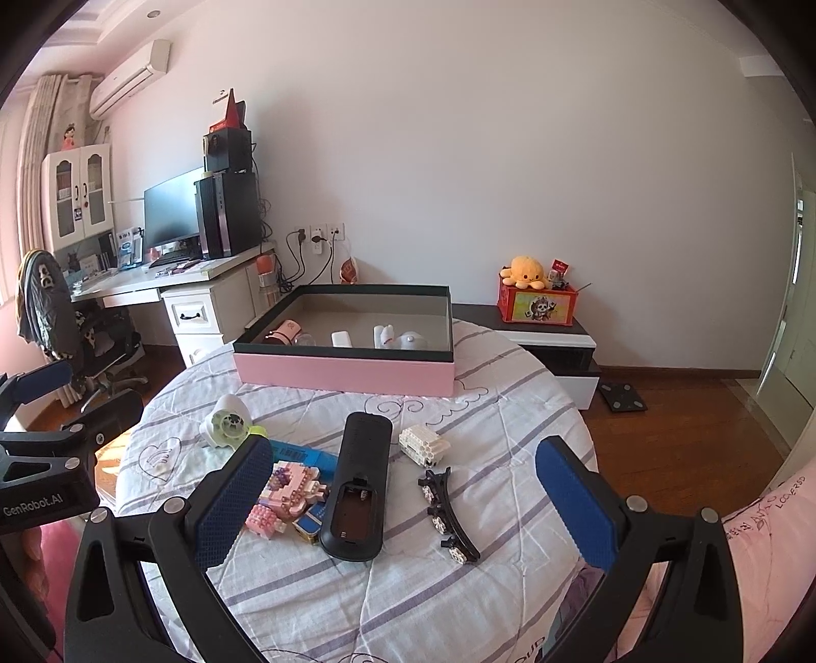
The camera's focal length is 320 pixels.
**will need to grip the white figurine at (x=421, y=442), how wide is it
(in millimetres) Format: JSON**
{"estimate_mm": 44}

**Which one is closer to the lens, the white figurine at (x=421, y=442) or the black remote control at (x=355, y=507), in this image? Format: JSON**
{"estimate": "black remote control"}

